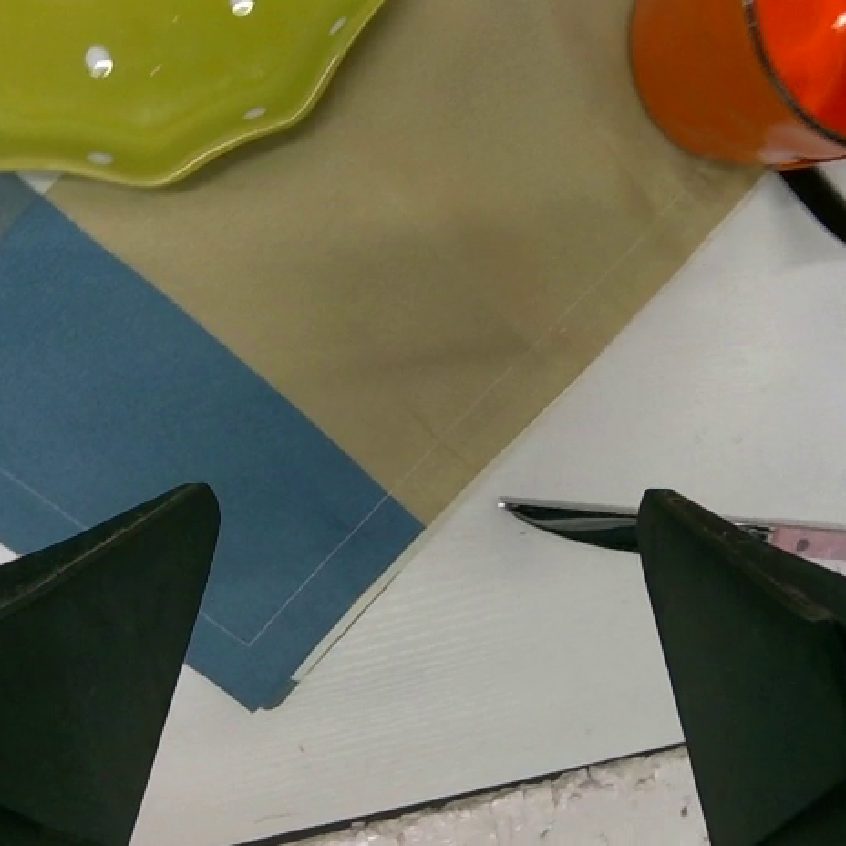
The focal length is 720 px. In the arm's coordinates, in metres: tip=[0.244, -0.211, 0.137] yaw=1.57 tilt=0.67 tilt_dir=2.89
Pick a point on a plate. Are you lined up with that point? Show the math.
Plate: pixel (110, 75)
Where the gripper would land if lowered straight down: (379, 394)
Offset right in the picture ≈ -0.080 m
Offset up in the picture ≈ 0.104 m
Picture right, in the arm's axes = (cos(yaw), sin(yaw)) = (cos(1.57), sin(1.57)) = (0.001, 1.000)
Picture up, in the arm's axes = (-sin(yaw), cos(yaw)) = (-1.000, 0.001)
Move = offset right × picture right + offset up × picture up = -0.080 × (0.001, 1.000) + 0.104 × (-1.000, 0.001) = (-0.104, -0.080) m
New position = tip + move = (0.244, -0.211) + (-0.104, -0.080) = (0.140, -0.291) m
Length of the move = √((-0.104)² + (-0.080)²) = 0.131 m
Lined up (within 0.02 m)? 0.131 ≥ 0.02, so no
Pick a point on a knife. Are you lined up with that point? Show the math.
Knife: pixel (597, 526)
Where the gripper would land if lowered straight down: (379, 394)
Offset right in the picture ≈ 0.087 m
Offset up in the picture ≈ -0.058 m
Picture right, in the arm's axes = (cos(yaw), sin(yaw)) = (cos(1.57), sin(1.57)) = (0.001, 1.000)
Picture up, in the arm's axes = (-sin(yaw), cos(yaw)) = (-1.000, 0.001)
Move = offset right × picture right + offset up × picture up = 0.087 × (0.001, 1.000) + (-0.058) × (-1.000, 0.001) = (0.058, 0.087) m
New position = tip + move = (0.244, -0.211) + (0.058, 0.087) = (0.302, -0.124) m
Length of the move = √(0.058² + 0.087²) = 0.105 m
Lined up (within 0.02 m)? 0.105 ≥ 0.02, so no
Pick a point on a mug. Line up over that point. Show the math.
Mug: pixel (832, 99)
Where the gripper would land if lowered straight down: (379, 394)
Offset right in the picture ≈ 0.158 m
Offset up in the picture ≈ 0.103 m
Picture right, in the arm's axes = (cos(yaw), sin(yaw)) = (cos(1.57), sin(1.57)) = (0.001, 1.000)
Picture up, in the arm's axes = (-sin(yaw), cos(yaw)) = (-1.000, 0.001)
Move = offset right × picture right + offset up × picture up = 0.158 × (0.001, 1.000) + 0.103 × (-1.000, 0.001) = (-0.103, 0.158) m
New position = tip + move = (0.244, -0.211) + (-0.103, 0.158) = (0.141, -0.053) m
Length of the move = √((-0.103)² + 0.158²) = 0.189 m
Already lined up (within 0.02 m)? 0.189 ≥ 0.02, so no
